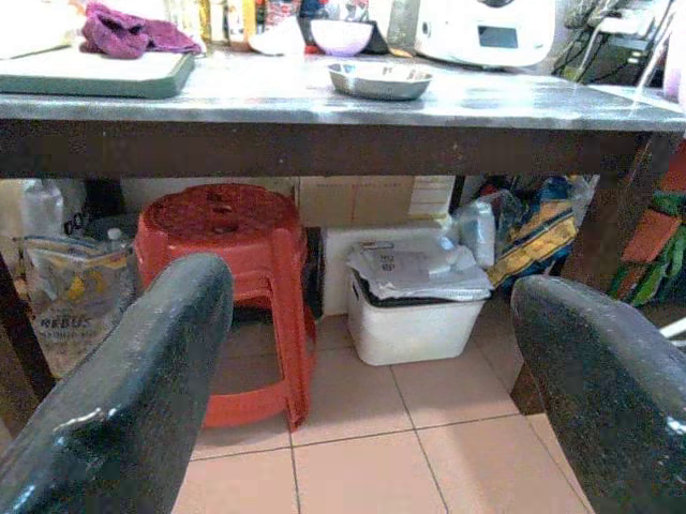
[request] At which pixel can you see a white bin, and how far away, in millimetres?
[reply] column 412, row 305, 1036 millimetres
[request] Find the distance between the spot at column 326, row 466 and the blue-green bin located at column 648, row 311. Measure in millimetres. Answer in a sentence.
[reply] This image doesn't seem to have a blue-green bin in it.
